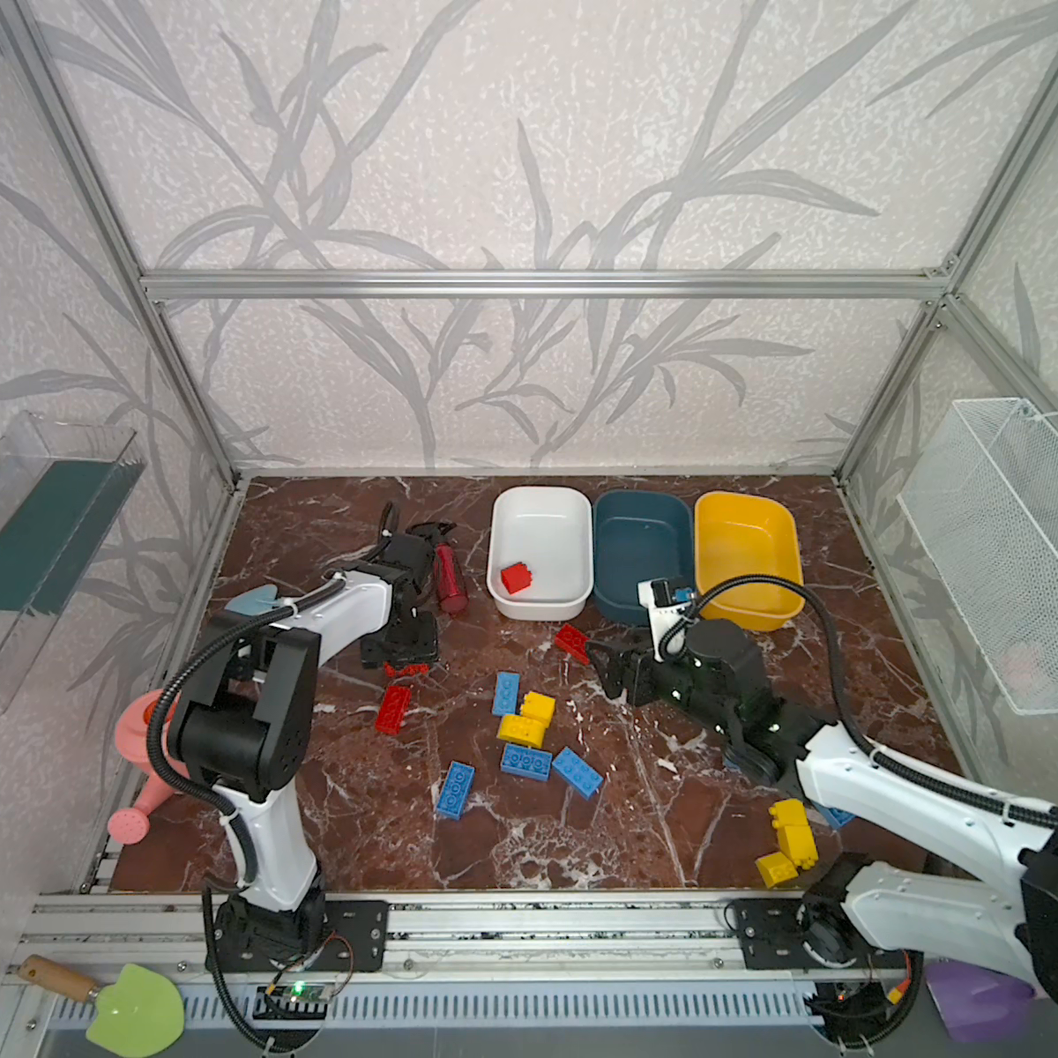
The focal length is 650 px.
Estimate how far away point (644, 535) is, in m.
1.14
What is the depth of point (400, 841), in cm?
81.9
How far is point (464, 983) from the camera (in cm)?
73.1
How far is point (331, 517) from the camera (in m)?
1.17
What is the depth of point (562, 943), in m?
0.76
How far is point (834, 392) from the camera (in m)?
1.14
